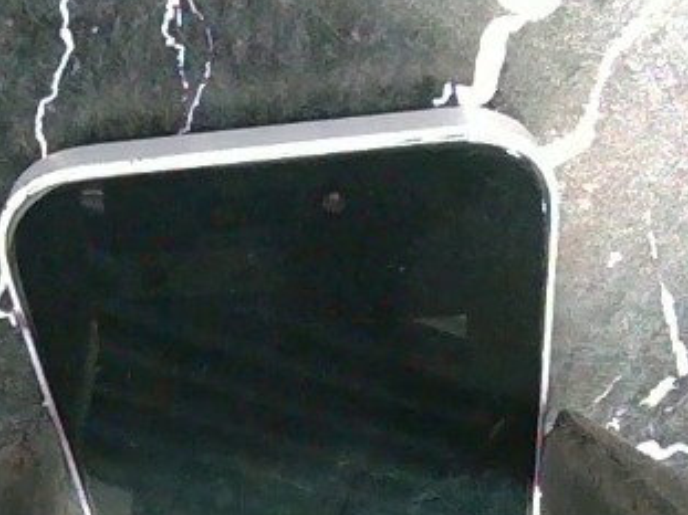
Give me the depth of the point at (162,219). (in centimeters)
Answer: 12.5 cm.
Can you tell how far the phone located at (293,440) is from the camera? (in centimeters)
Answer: 14.6 cm.
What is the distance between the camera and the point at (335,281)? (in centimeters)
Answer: 13.1 cm.
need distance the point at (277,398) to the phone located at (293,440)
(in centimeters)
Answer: 0.9 cm.
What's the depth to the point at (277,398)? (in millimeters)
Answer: 142 mm.
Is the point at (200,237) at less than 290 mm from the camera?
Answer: Yes.
